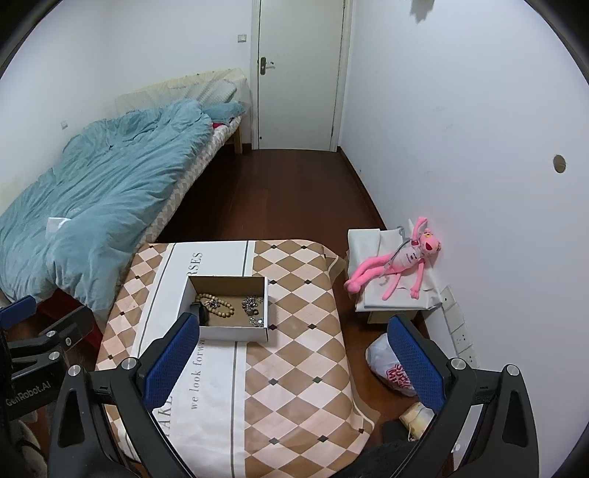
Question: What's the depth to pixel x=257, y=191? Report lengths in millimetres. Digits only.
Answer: 1693

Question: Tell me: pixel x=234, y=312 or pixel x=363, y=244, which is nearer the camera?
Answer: pixel x=234, y=312

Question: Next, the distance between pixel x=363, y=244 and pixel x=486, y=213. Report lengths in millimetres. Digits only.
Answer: 579

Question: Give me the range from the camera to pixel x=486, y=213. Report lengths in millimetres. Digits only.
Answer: 513

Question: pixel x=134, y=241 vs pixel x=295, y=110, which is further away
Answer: pixel x=295, y=110

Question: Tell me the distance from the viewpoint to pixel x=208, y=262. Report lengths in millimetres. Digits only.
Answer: 582

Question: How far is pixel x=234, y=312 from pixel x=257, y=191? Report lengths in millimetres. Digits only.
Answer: 1355

